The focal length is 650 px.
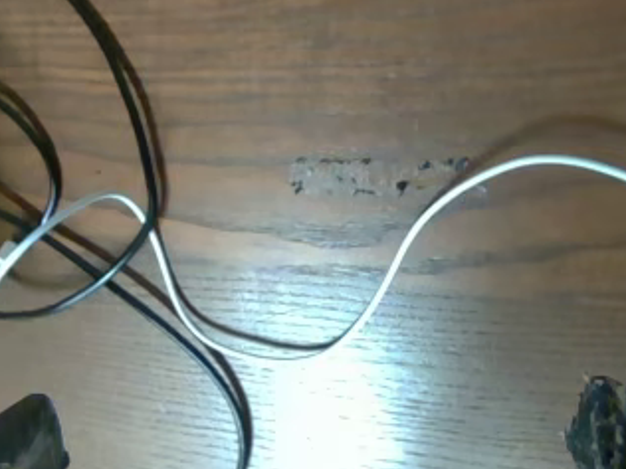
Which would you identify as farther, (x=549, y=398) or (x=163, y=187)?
(x=163, y=187)

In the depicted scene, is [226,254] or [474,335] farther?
[226,254]

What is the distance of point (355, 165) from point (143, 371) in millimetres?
155

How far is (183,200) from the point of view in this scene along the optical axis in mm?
294

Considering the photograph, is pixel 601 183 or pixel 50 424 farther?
pixel 601 183

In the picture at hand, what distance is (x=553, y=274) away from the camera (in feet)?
0.832

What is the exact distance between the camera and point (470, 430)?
0.282m

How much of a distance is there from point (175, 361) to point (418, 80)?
0.587 ft

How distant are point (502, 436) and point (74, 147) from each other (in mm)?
235

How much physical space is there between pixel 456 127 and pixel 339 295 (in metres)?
0.088

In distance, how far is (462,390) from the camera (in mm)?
278

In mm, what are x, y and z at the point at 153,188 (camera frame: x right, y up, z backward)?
(-73, 21, -295)

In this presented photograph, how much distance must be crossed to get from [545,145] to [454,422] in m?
0.126

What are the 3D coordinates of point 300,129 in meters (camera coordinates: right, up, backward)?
(-0.005, 0.044, -0.268)

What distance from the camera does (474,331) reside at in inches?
10.61

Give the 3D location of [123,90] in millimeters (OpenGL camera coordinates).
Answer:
(-86, 66, -288)

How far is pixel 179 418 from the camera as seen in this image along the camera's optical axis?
328 millimetres

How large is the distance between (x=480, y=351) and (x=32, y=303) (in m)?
0.228

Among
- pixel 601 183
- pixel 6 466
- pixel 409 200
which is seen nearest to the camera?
pixel 6 466

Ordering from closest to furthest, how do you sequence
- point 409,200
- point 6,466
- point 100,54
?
1. point 6,466
2. point 409,200
3. point 100,54

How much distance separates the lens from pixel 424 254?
0.267 m

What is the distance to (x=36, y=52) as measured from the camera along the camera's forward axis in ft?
0.971

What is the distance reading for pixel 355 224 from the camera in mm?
272
